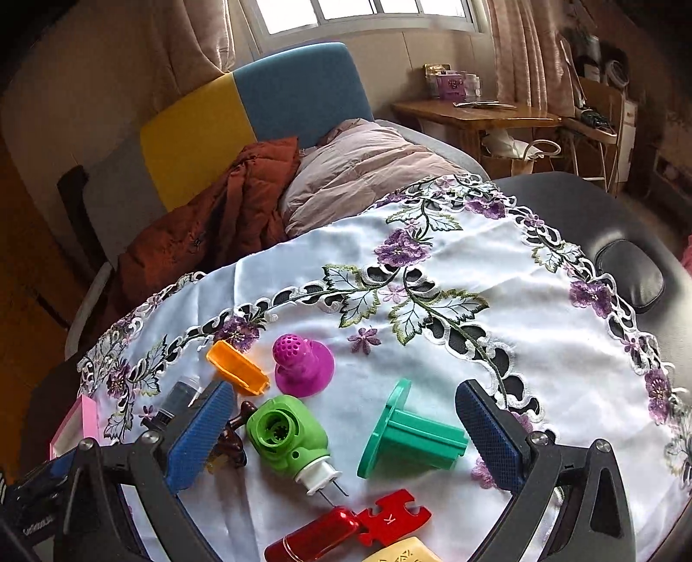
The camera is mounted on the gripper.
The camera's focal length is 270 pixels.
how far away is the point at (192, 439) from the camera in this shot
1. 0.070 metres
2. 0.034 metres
1
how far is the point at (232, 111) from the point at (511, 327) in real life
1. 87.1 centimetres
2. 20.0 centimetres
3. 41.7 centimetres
1
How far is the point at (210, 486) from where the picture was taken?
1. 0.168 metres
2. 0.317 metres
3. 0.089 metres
1
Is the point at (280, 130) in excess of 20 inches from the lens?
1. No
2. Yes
2
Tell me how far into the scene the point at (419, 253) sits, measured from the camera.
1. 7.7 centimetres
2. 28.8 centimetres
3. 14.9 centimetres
2
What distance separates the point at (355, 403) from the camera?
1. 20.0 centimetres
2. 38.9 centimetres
1
